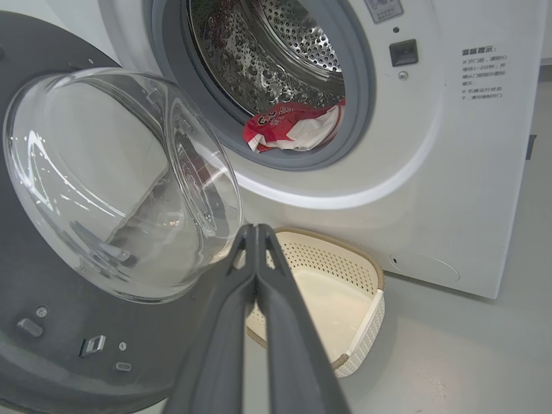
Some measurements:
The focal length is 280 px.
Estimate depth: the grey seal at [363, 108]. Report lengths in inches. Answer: Depth: 12.7 in.
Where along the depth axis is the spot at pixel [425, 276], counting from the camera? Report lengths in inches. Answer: Roughly 19.8 in from the viewpoint.
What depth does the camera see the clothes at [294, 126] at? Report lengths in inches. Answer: I'd estimate 18.5 in.
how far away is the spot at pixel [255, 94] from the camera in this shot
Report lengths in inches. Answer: Around 21.0 in.
